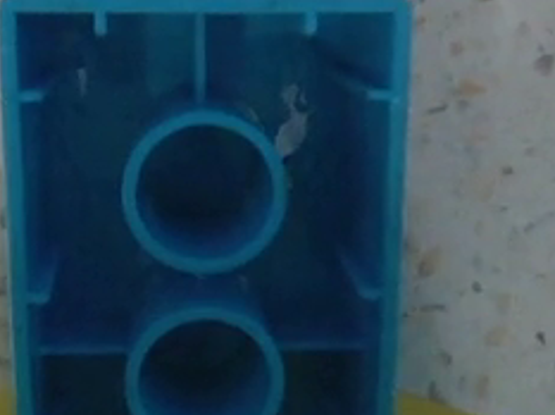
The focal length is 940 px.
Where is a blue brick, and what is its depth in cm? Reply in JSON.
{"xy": [206, 146], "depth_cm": 9.1}
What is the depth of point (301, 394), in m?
0.094
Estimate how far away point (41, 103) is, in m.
0.081
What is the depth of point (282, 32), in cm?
9.3
